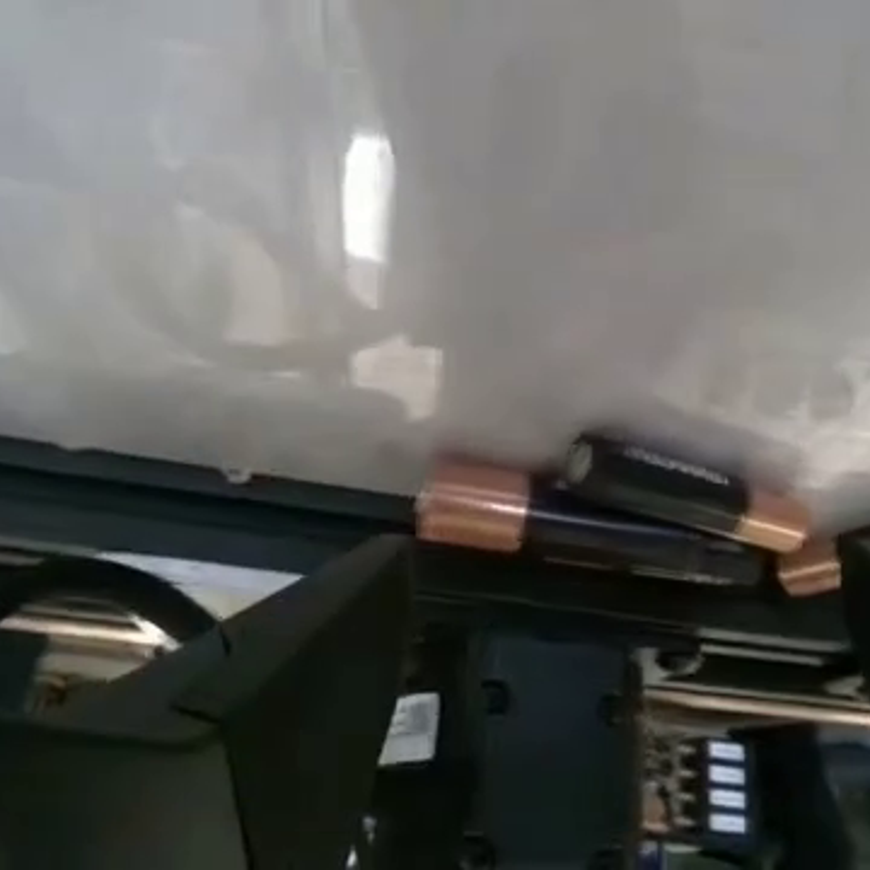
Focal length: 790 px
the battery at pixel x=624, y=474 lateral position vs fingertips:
right by 0.3 cm
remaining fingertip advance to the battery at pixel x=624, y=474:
2.0 cm
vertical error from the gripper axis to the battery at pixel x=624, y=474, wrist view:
up by 0.8 cm
